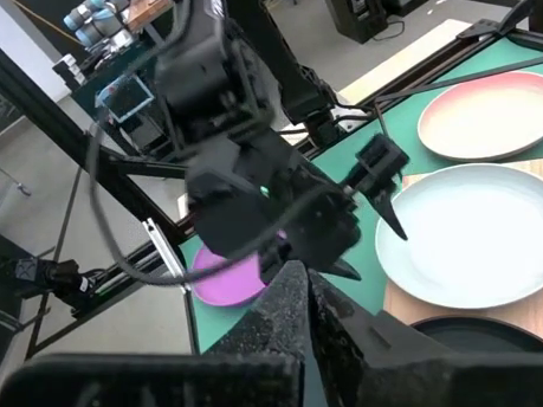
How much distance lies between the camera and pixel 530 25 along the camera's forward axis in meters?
0.700

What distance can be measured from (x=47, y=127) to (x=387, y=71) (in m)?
0.649

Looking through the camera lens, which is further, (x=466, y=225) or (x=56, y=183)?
(x=56, y=183)

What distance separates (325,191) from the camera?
303 millimetres

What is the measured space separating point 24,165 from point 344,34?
4.382 meters

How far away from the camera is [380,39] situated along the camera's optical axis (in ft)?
8.707

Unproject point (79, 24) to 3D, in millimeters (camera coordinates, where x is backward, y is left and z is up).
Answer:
(-2250, 1145, 1068)

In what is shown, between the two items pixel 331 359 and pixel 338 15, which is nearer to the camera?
pixel 331 359

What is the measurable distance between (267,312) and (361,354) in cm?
2.0

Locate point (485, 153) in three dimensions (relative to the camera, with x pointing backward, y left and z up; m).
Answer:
(-0.551, -0.304, 0.071)

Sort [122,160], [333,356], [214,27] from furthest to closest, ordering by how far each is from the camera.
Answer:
[122,160] > [214,27] > [333,356]

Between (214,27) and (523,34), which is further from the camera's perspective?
(523,34)

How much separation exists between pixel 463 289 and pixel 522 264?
0.065 m

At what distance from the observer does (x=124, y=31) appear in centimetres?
232.9

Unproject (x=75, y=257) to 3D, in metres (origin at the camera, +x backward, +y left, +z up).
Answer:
(-2.723, 1.428, -0.391)

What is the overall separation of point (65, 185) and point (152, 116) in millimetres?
1737

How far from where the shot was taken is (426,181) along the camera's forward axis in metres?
0.509

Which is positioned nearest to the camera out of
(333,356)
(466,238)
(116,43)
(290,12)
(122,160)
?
(333,356)

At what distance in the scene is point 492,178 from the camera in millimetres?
467

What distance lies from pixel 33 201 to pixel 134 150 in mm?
1883

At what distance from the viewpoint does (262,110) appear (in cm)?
30.7

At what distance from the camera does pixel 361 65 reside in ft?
8.348

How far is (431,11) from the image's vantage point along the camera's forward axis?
8.413ft
